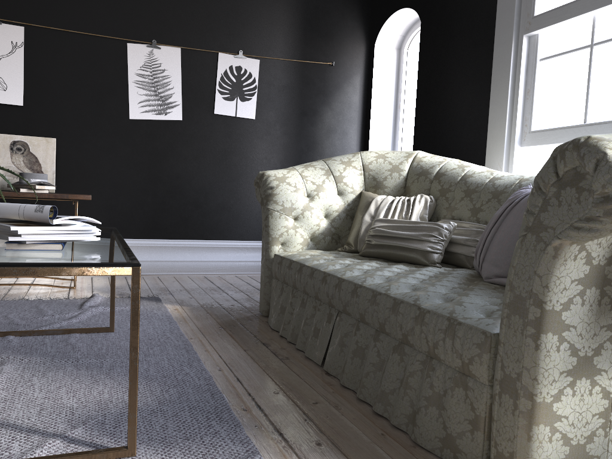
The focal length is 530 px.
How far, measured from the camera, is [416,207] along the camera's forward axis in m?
3.18

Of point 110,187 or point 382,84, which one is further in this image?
point 382,84

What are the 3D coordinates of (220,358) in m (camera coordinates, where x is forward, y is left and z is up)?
(2.48, 0.40, -0.56)

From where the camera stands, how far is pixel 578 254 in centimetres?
128

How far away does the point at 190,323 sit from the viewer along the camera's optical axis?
3129 mm

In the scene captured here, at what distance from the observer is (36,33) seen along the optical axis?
440cm

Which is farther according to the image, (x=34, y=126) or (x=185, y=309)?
(x=34, y=126)

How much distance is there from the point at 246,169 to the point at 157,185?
2.83 ft

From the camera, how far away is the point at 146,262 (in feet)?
16.0

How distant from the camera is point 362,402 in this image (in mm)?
2036

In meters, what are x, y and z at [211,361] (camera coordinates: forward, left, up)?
(2.44, 0.43, -0.56)

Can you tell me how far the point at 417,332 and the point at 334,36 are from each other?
4.33 metres

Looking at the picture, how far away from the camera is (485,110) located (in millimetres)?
3928

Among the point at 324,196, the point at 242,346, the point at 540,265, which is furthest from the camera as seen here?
the point at 324,196

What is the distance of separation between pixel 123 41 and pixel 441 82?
278 centimetres

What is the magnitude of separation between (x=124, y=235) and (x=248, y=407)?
3.28 meters

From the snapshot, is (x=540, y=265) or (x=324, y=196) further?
(x=324, y=196)

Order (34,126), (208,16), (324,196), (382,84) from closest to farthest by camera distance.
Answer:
(324,196)
(34,126)
(208,16)
(382,84)

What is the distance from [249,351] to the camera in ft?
8.62

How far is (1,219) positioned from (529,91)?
313 cm

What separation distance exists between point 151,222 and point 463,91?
293 cm

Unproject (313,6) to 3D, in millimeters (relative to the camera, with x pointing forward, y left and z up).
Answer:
(5292, -75, 2335)

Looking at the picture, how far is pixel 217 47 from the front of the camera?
4.97 m
